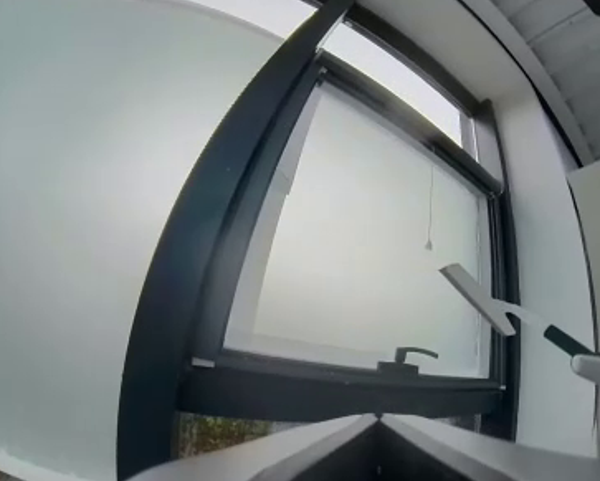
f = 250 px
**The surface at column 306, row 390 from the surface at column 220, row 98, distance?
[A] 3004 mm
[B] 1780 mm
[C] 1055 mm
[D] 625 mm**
D

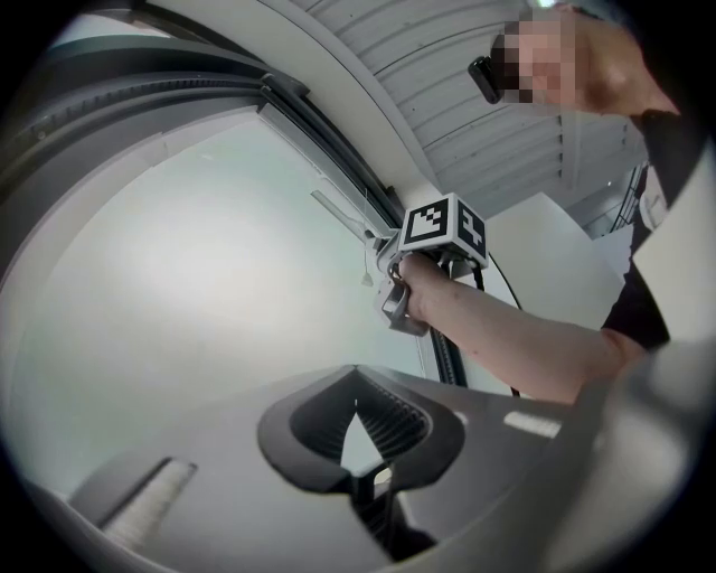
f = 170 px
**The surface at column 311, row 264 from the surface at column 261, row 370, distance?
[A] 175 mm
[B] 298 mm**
A

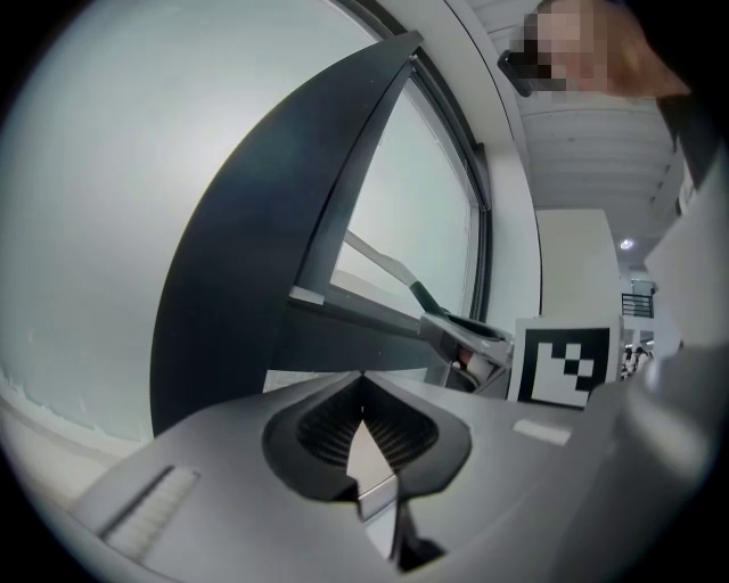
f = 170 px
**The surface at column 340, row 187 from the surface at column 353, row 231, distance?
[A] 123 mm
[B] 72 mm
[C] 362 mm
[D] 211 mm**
A

